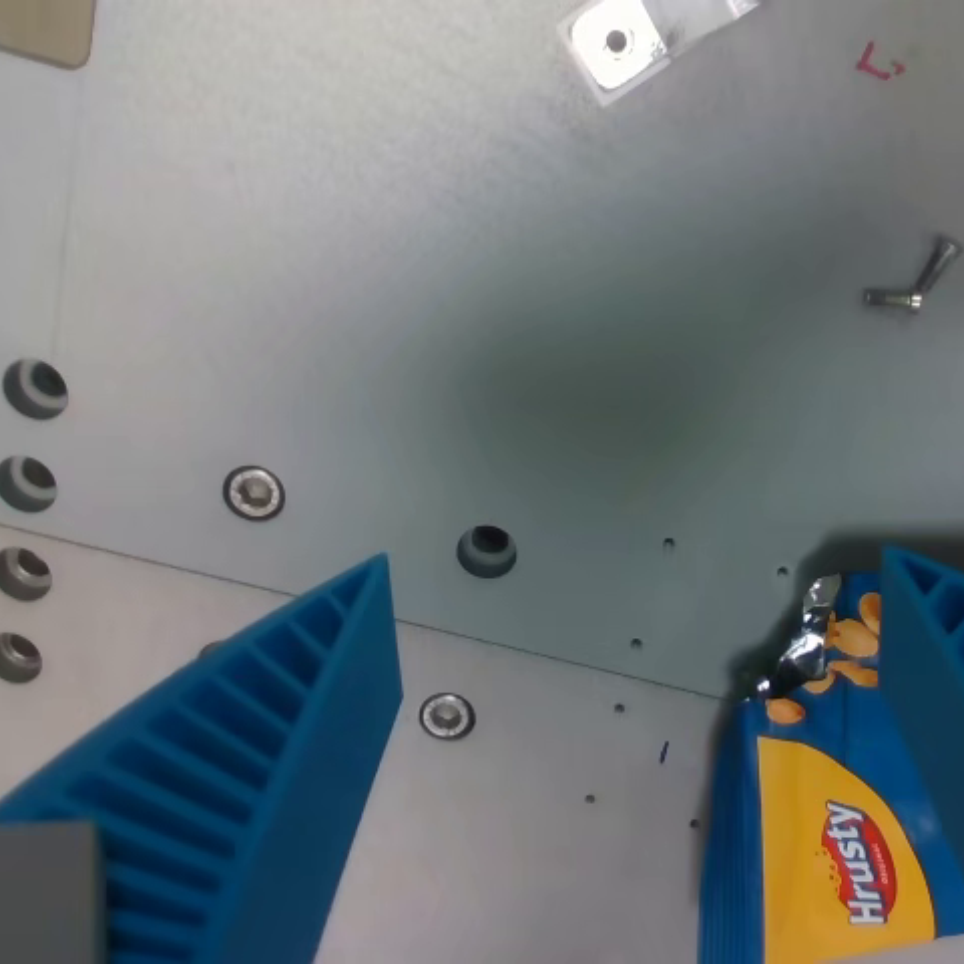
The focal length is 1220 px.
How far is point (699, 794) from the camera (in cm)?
41.1
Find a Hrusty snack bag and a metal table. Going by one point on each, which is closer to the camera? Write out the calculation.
Hrusty snack bag: pixel (842, 844), depth ≈ 38.2 cm
Metal table: pixel (581, 302), depth ≈ 33.9 cm
Compare the depths: 33.9 < 38.2
Closer: metal table
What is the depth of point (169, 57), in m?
0.312
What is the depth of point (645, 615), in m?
0.381
